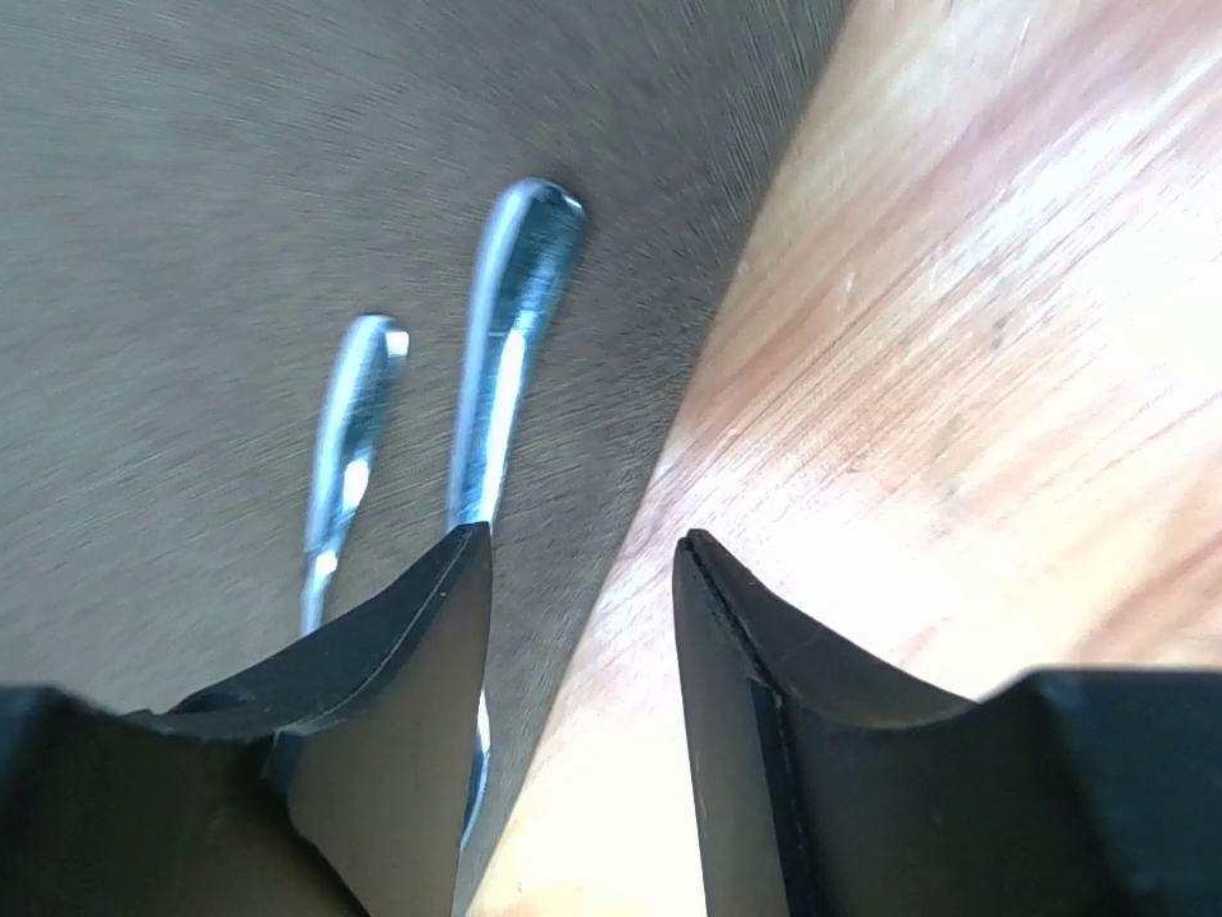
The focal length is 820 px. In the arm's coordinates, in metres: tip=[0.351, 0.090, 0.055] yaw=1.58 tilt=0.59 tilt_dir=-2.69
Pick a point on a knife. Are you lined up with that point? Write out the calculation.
Knife: pixel (516, 316)
Going straight down, the gripper lands at: (631, 471)
Error right in the picture ~ -0.025 m
Error up in the picture ~ 0.034 m
Picture right, in the arm's axes = (cos(yaw), sin(yaw)) = (cos(1.58), sin(1.58)) = (-0.009, 1.000)
Picture up, in the arm's axes = (-sin(yaw), cos(yaw)) = (-1.000, -0.009)
Move = error right * picture right + error up * picture up = -0.025 * (-0.009, 1.000) + 0.034 * (-1.000, -0.009) = (-0.034, -0.025) m
Goal = tip + move = (0.351, 0.090) + (-0.034, -0.025) = (0.317, 0.065) m
Length of the move = sqrt((-0.034)**2 + (-0.025)**2) = 0.042 m
Lined up (within 0.02 m)? 0.042 >= 0.02, so no
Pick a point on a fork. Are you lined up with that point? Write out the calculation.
Fork: pixel (353, 412)
Going straight down, the gripper lands at: (631, 471)
Error right in the picture ~ -0.069 m
Error up in the picture ~ 0.009 m
Picture right, in the arm's axes = (cos(yaw), sin(yaw)) = (cos(1.58), sin(1.58)) = (-0.009, 1.000)
Picture up, in the arm's axes = (-sin(yaw), cos(yaw)) = (-1.000, -0.009)
Move = error right * picture right + error up * picture up = -0.069 * (-0.009, 1.000) + 0.009 * (-1.000, -0.009) = (-0.008, -0.069) m
Goal = tip + move = (0.351, 0.090) + (-0.008, -0.069) = (0.343, 0.021) m
Length of the move = sqrt((-0.008)**2 + (-0.069)**2) = 0.069 m
Lined up (within 0.02 m)? 0.069 >= 0.02, so no
